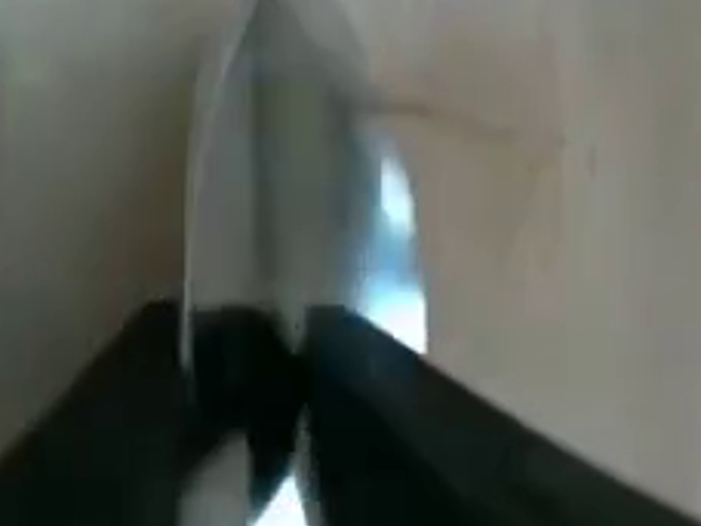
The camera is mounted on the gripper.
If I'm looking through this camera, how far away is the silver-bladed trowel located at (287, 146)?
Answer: Roughly 105 mm.
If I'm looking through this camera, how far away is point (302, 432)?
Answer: Roughly 103 mm.
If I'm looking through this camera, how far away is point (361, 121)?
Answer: Roughly 115 mm.
